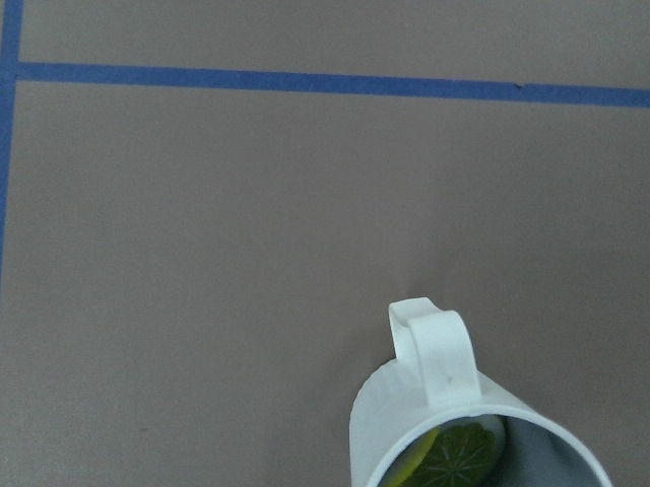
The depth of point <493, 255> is 24 cm.
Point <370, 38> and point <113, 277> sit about 18 cm from each other.
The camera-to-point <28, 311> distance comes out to 24 cm.
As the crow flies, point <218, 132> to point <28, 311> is 13 cm.
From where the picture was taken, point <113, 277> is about 24 cm away.
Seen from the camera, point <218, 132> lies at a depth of 24 cm.
